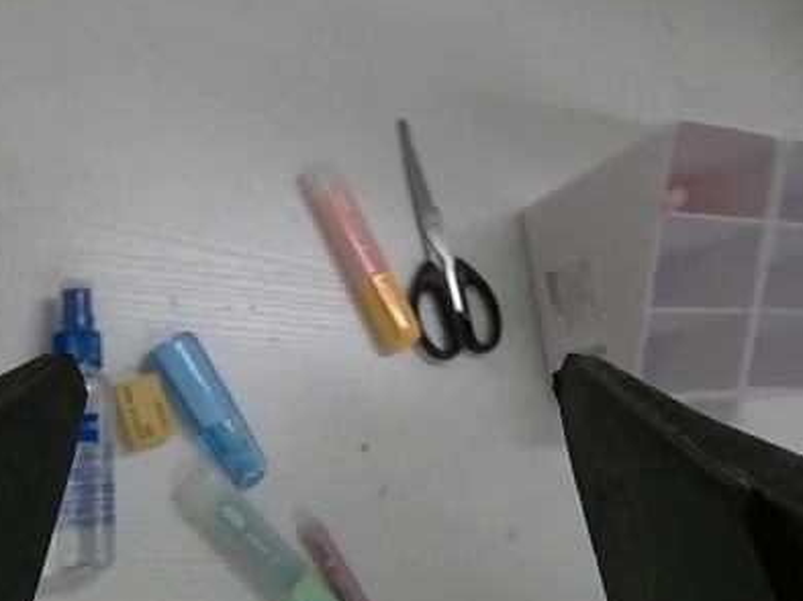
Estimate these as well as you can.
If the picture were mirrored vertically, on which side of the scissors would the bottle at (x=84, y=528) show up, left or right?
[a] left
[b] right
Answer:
[a] left
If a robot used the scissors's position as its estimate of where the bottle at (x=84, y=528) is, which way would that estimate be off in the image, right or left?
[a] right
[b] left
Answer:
[a] right
